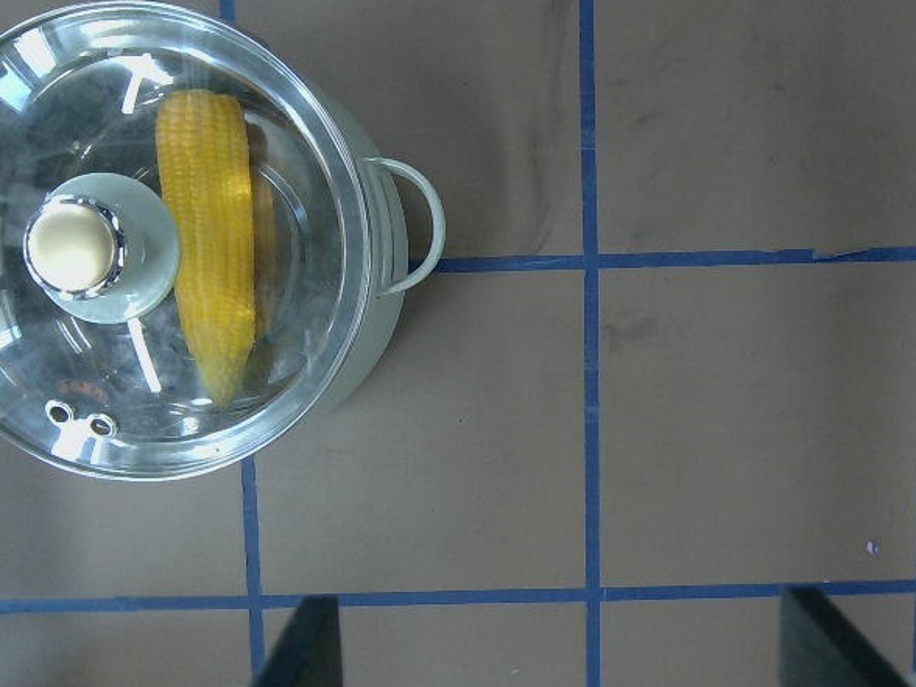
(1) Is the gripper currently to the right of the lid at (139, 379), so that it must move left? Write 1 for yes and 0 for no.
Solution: 1
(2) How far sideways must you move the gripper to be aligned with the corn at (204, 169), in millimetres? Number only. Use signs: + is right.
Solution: -166
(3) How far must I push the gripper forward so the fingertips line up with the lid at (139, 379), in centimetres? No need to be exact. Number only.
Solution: 22
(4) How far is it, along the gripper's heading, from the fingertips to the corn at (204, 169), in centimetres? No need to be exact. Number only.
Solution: 23
